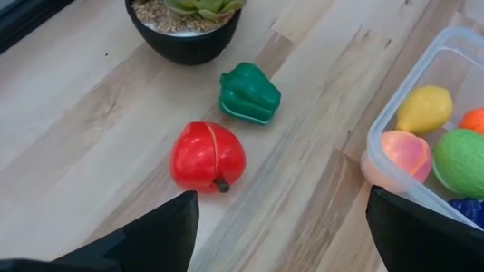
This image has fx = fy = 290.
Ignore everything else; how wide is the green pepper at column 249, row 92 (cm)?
5.6 cm

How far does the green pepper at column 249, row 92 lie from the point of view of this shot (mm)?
251 mm

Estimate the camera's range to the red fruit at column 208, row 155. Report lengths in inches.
8.5 in

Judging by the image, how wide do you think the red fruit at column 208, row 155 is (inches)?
2.3 in

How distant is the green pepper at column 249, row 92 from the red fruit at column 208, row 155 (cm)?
7.0 cm

